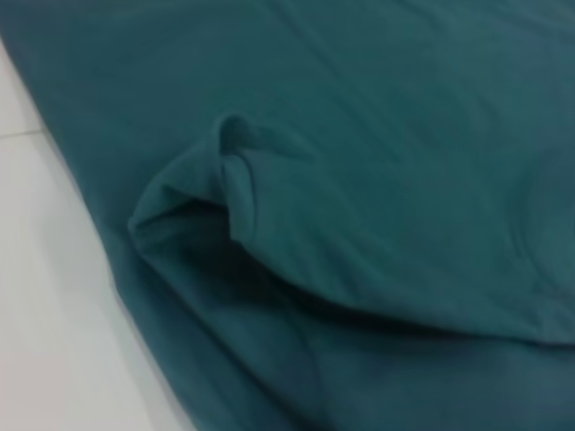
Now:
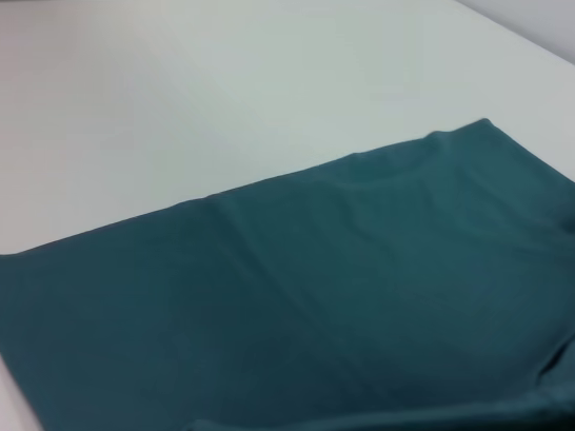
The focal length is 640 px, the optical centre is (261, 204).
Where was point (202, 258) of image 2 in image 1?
[235, 3]
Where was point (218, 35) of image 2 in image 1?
out of view
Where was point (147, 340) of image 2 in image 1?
[170, 57]
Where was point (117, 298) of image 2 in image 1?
[140, 21]
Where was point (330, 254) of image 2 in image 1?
[376, 16]
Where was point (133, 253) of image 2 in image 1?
out of view
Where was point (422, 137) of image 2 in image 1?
out of view
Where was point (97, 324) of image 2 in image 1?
[117, 37]
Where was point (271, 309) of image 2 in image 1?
[306, 50]
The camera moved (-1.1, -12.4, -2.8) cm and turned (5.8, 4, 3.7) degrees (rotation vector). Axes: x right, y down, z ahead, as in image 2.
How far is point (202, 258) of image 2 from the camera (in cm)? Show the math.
Match in image 1: (235, 3)
Lens distortion: small
Corrected for the turn = (235, 3) rotated by (-5.8, -4, -3.7) degrees = (181, 75)
Disparity in y = 75 - 258 = -183 px
Pixels from centre = 75 - 204 = -129 px
Depth = (focal length * move down - pixels from centre * move ahead) / disparity = (640 * (-12.4) - (-129) * (-2.8)) / (-183) = (-7936 - 361.2) / (-183) = -8297.2 / (-183) = 45.3 cm
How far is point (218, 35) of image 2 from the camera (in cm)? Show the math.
Match in image 1: out of view, so can't triangulate
Estimated depth ~ 78.0 cm
